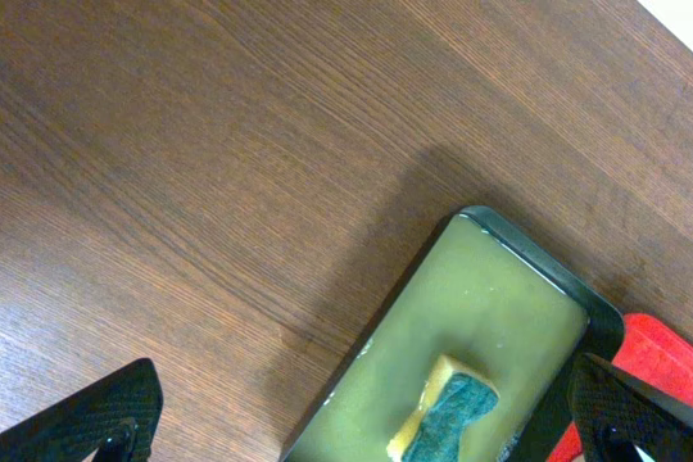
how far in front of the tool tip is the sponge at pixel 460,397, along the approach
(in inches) 6.7 in
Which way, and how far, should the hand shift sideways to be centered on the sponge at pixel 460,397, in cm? 7.3 cm right
